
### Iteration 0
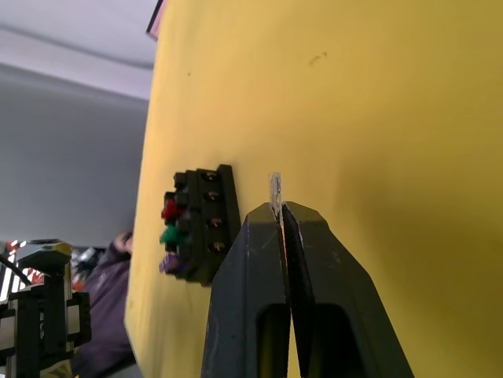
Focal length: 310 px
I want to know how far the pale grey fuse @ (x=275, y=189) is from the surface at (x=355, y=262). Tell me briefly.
Straight line: 4.3 cm.
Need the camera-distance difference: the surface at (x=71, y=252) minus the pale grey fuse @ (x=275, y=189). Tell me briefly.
Around 8.3 cm, I think.
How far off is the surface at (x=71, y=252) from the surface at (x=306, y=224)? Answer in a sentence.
It comes to 17.1 cm.

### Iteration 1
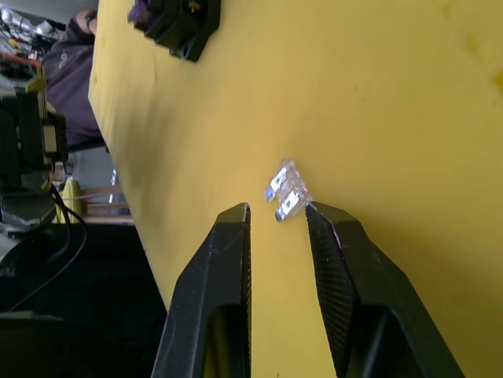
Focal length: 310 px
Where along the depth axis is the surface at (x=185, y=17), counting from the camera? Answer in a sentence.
The depth is 16.1 cm.
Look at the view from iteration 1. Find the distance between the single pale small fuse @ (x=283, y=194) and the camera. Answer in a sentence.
Its depth is about 12.2 cm.
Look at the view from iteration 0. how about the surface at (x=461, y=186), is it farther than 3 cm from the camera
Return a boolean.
true
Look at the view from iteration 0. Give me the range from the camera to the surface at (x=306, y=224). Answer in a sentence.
The camera is 7.9 cm from the surface at (x=306, y=224).
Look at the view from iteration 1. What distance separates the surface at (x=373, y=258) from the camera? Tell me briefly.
6.7 cm or so.
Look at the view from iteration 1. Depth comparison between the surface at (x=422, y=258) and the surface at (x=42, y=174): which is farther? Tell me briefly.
The surface at (x=42, y=174), I'd say.
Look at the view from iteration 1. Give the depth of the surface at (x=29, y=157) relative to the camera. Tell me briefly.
Maybe 21.0 cm.
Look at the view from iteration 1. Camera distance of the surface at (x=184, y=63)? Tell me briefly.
Looks like 20.7 cm.
